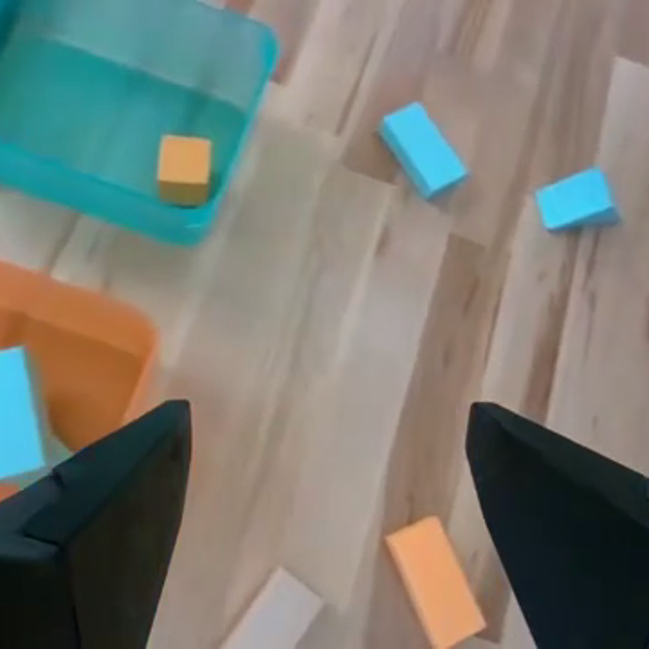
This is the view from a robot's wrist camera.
> Would taping a card over the right half of the image leave the teal block seen at (0, 411) mostly uncovered?
Yes.
> Which has less clearance from the photo's top edge, the orange block seen at (182, 166) or the teal block seen at (0, 411)?
The orange block.
> If the teal block seen at (0, 411) and the orange block seen at (182, 166) swapped places, would the teal block seen at (0, 411) end up farther right in the picture?
Yes.
> Plotting raw top-origin pixel (x, y) centers on a standard y-up chart, which point sits nearer the chart's bottom, the orange block seen at (182, 166) or the teal block seen at (0, 411)?
The orange block.
> If the robot grabbed at the view's centre and missed the orange block seen at (182, 166), which way should the next attempt move, right or left?
Left.
